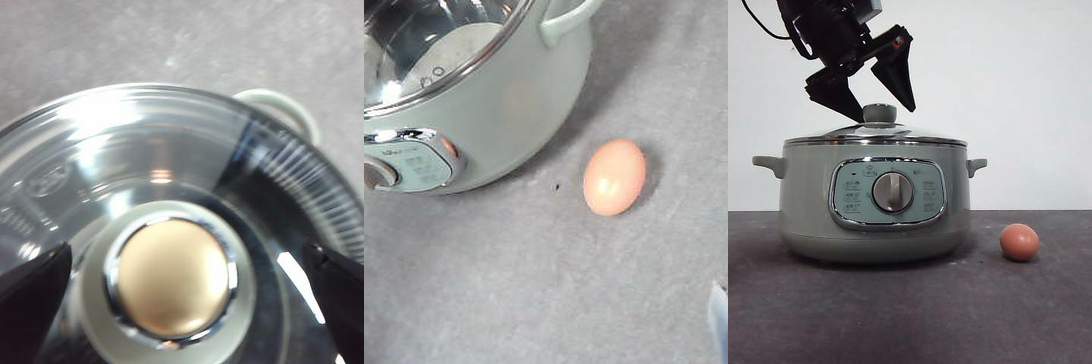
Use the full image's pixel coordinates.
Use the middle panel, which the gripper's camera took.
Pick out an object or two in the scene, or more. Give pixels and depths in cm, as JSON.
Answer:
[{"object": "pot", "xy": [496, 93], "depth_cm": 34.0}]

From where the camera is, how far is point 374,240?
447 millimetres

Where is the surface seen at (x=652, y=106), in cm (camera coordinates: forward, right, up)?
(42.6, 8.5, 6.1)

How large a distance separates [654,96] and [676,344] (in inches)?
7.63

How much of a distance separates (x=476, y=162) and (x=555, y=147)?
0.08 m

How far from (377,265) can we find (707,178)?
271 mm

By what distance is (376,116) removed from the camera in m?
0.33

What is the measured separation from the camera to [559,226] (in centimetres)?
40.5

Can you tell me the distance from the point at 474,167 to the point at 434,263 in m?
0.09

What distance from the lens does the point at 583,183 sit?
41.5 centimetres

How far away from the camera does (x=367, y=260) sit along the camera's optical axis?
44.0 centimetres

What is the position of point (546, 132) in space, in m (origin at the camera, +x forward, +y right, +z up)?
(0.401, 0.000, 0.038)

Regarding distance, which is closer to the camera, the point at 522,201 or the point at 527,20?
the point at 527,20

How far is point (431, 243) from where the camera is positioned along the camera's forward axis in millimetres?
431

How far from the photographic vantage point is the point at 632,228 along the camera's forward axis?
1.277 feet

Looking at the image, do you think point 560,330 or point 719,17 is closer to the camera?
point 560,330

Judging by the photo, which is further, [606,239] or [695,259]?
[606,239]

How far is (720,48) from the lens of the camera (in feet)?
1.41
